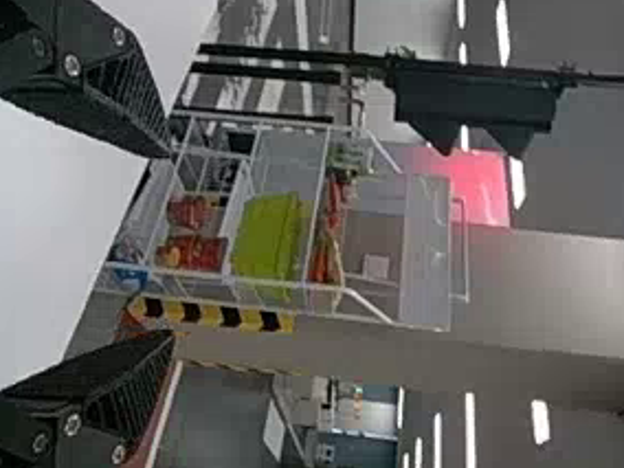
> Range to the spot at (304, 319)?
2.33 metres, roughly.
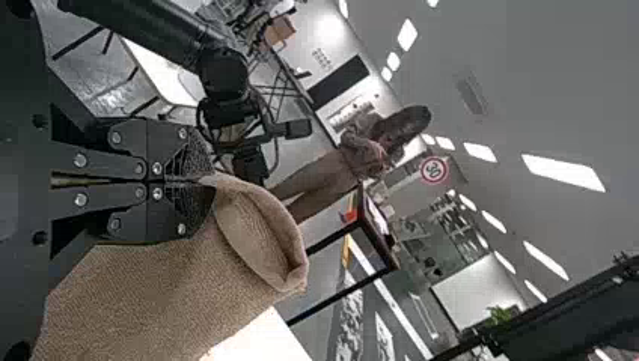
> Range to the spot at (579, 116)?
3.15 metres, roughly.
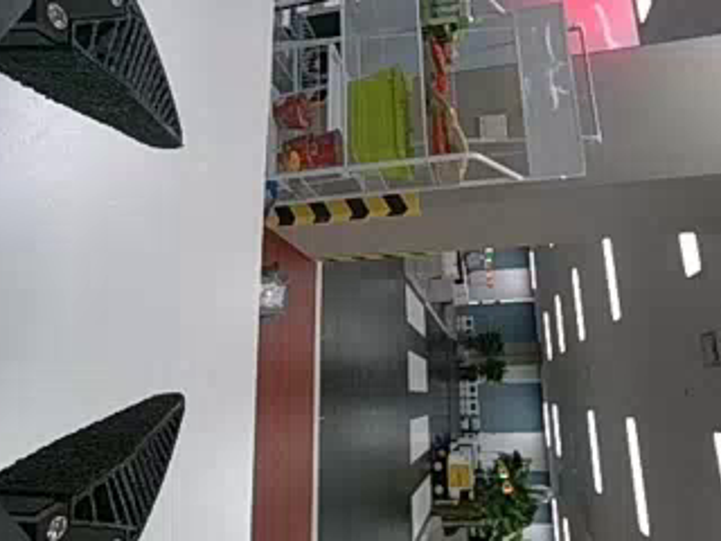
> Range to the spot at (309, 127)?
1.83 metres, roughly.
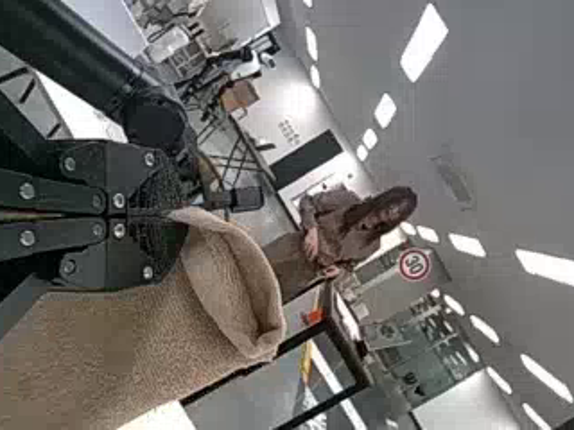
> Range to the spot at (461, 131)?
4.13 metres, roughly.
